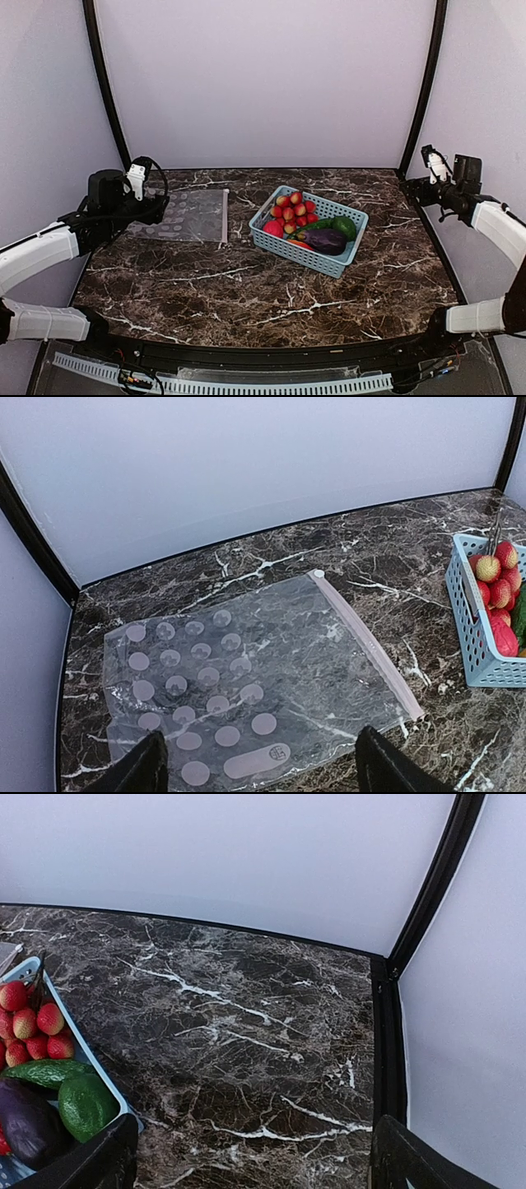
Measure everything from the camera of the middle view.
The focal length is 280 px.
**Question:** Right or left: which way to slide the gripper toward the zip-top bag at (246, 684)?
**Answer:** left

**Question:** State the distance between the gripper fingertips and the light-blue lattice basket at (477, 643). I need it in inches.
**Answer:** 11.9

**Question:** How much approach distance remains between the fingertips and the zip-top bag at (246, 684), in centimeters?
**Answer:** 18.9

